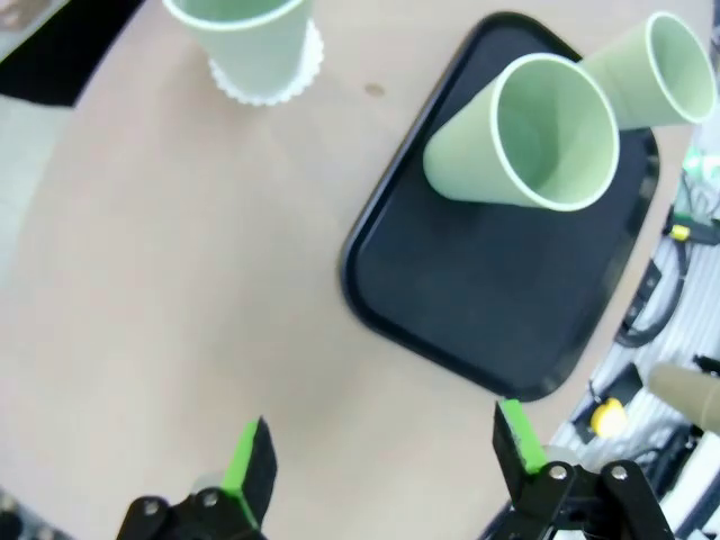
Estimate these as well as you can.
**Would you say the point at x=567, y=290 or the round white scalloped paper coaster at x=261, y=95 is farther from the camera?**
the point at x=567, y=290

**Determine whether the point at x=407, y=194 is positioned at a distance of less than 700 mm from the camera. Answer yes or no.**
yes

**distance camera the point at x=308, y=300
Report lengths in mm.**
346 mm

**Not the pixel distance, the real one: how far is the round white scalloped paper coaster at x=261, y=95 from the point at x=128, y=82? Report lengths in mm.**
128 mm

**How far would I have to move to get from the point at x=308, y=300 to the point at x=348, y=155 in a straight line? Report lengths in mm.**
127 mm

